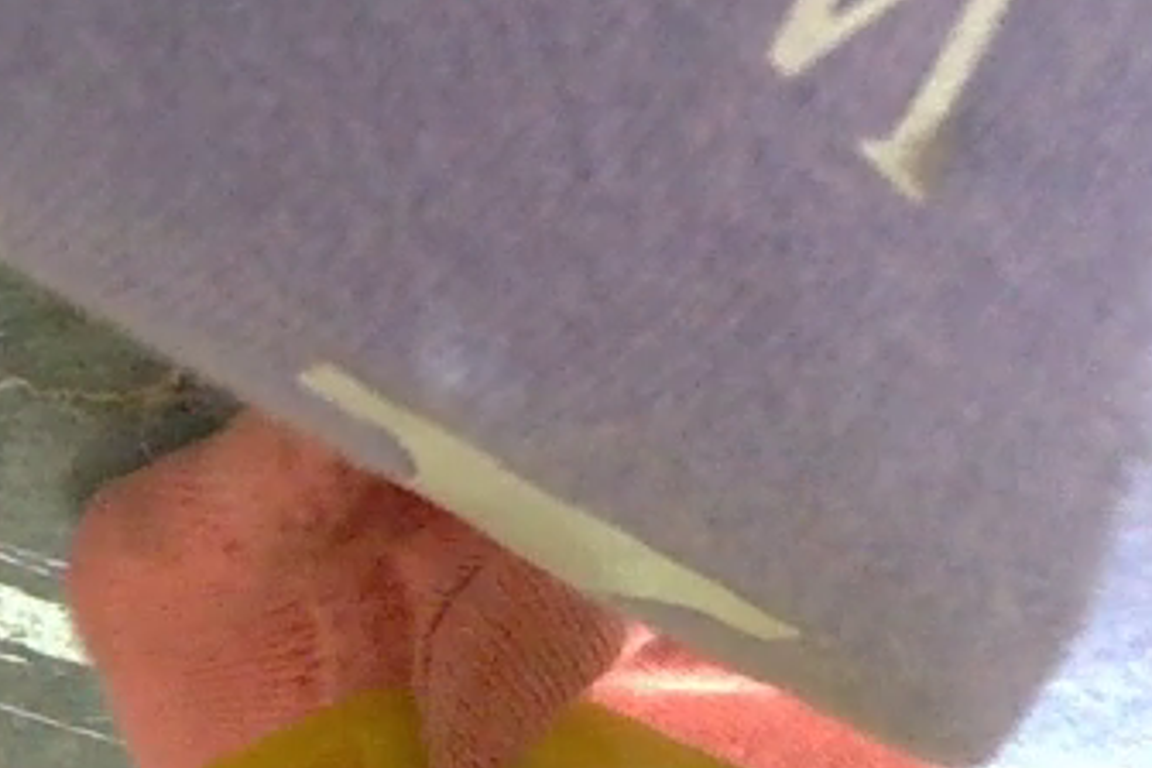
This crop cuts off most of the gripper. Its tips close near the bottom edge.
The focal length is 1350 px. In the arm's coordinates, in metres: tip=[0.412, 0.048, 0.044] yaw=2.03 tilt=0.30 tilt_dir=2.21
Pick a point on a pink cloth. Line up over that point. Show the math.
Pink cloth: pixel (258, 584)
Where the gripper would land: (429, 655)
Offset right in the picture ≈ -0.012 m
Offset up in the picture ≈ 0.004 m
Picture right, in the arm's axes = (cos(yaw), sin(yaw)) = (cos(2.03), sin(2.03)) = (-0.443, 0.896)
Picture up, in the arm's axes = (-sin(yaw), cos(yaw)) = (-0.896, -0.443)
Move = offset right · picture right + offset up · picture up = -0.012 · (-0.443, 0.896) + 0.004 · (-0.896, -0.443) = (0.002, -0.013) m
Goal = tip + move = (0.412, 0.048) + (0.002, -0.013) = (0.414, 0.035) m
Length of the move = √(0.002² + (-0.013)²) = 0.013 m
Already lined up (within 0.02 m)? 0.013 < 0.02, so yes
